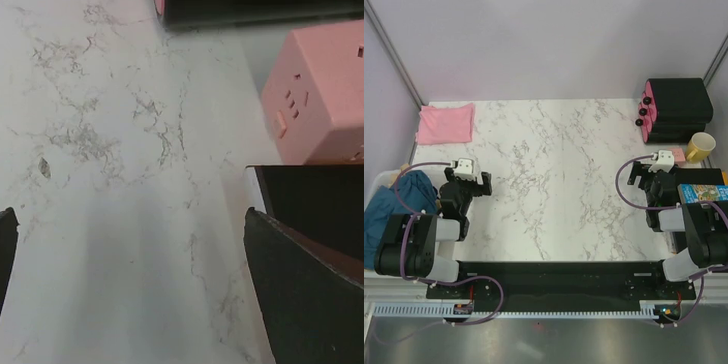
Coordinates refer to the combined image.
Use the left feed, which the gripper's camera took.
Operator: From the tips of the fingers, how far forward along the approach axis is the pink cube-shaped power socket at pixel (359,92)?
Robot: 5.9cm
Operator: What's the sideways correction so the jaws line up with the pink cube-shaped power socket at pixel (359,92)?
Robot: right 10.2cm
